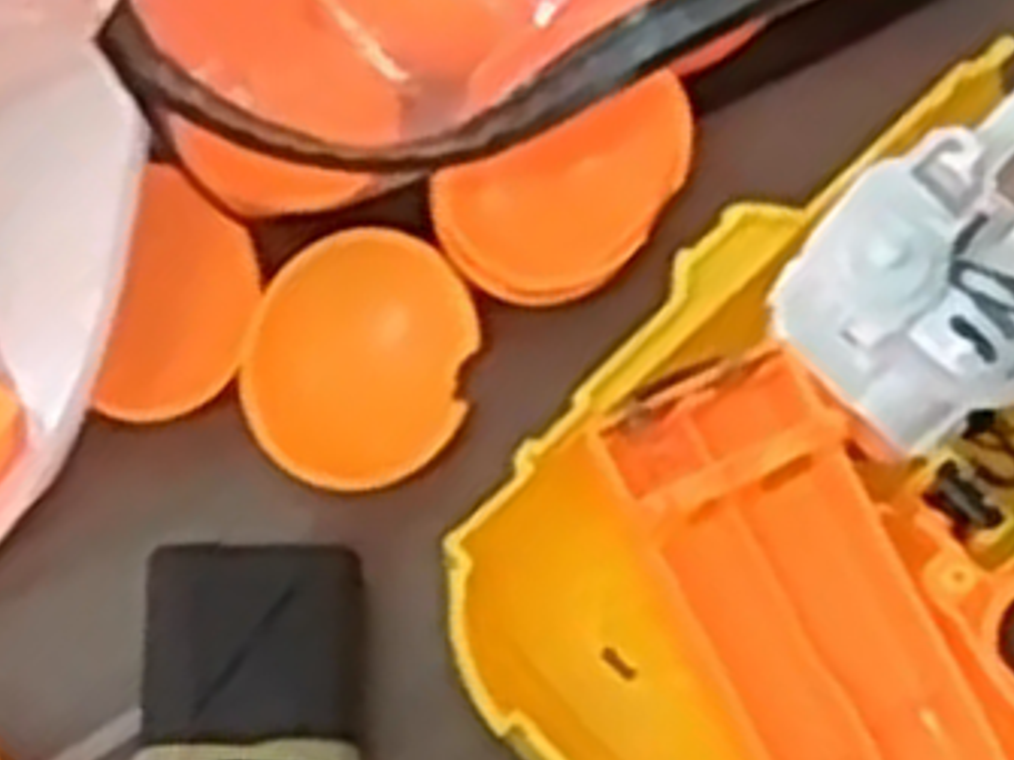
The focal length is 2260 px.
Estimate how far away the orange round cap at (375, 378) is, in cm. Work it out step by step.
Endpoints: (359, 229), (359, 494)
True size ≈ 4.1 cm
Apparent size = 494 − 229 = 265 px
Distance = focal length × true size / apparent size = 2260 × 4.1 / 265 = 35.0 cm
